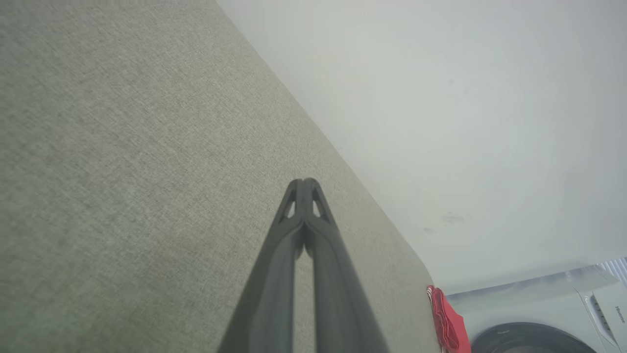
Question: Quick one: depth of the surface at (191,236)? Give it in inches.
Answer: About 6.6 inches.

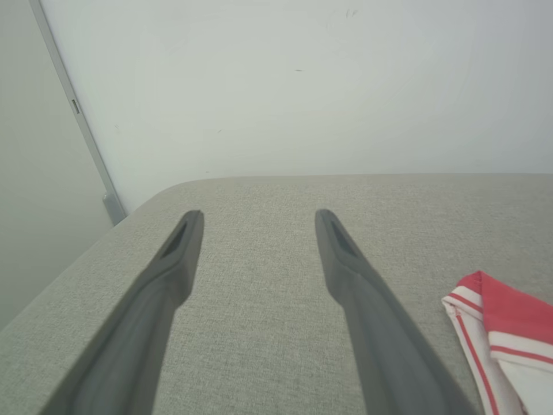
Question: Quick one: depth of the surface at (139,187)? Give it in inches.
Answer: About 34.0 inches.

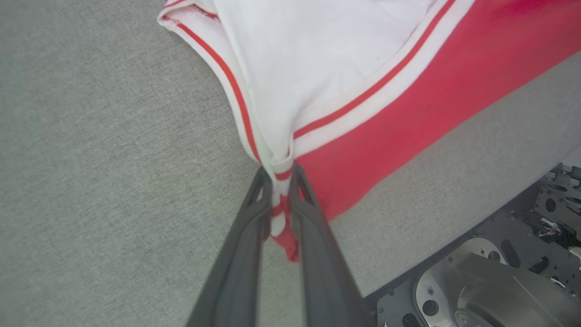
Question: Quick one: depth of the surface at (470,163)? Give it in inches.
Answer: About 6.9 inches.

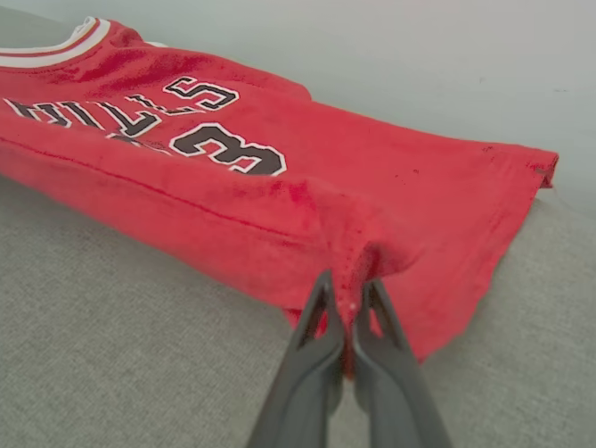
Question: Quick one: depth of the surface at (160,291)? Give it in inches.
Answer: About 9.0 inches.

